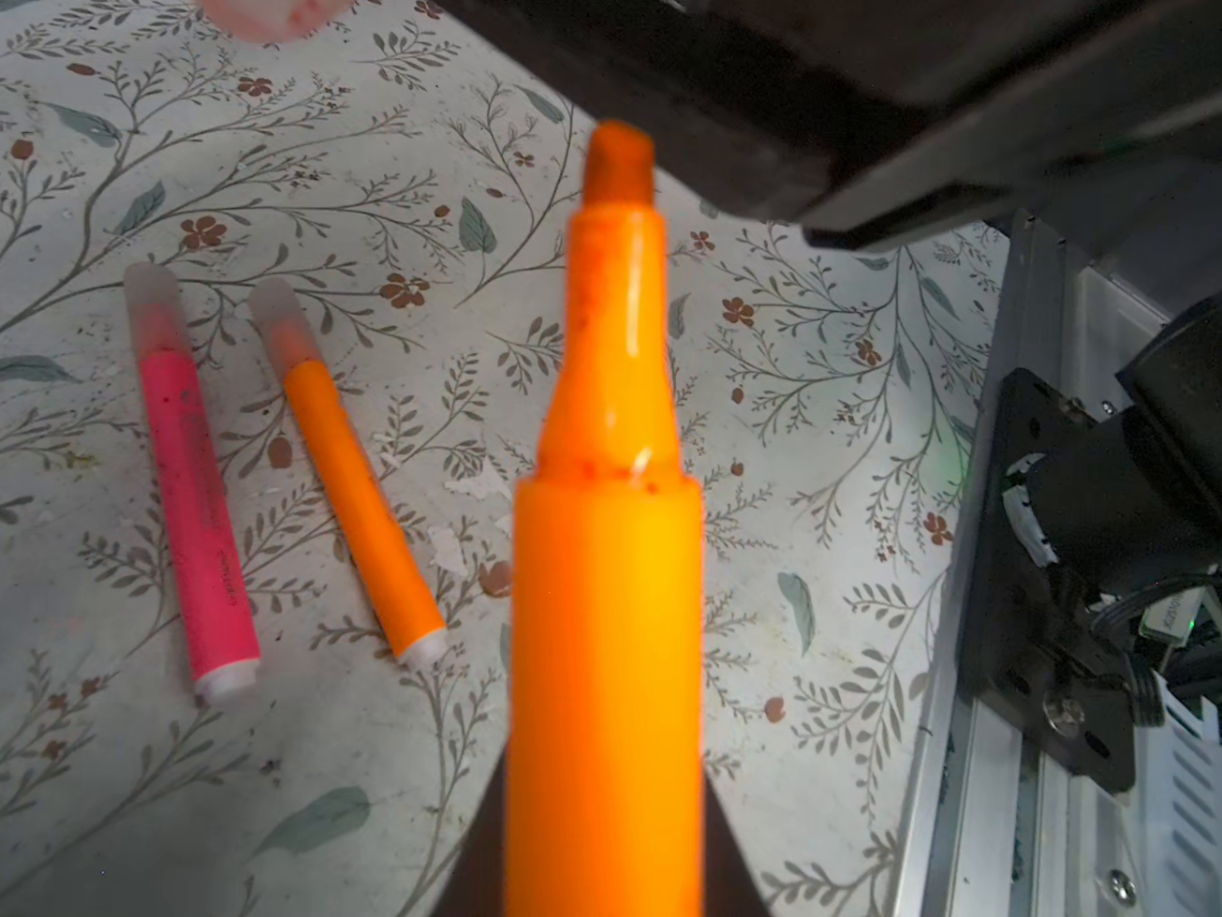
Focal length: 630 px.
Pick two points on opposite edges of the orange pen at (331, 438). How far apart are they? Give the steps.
Actual size ≈ 14.0 cm
Endpoints: (262, 281), (429, 662)
Size in the image = √((429 − 262)² + (662 − 281)²) = 416 px
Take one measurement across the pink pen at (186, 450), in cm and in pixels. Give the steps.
Actual size ≈ 13.6 cm
Endpoints: (151, 264), (232, 693)
Size in the image = √((232 − 151)² + (693 − 264)²) = 437 px
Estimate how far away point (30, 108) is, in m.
0.243
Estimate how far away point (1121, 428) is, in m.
0.257
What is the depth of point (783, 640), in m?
0.229
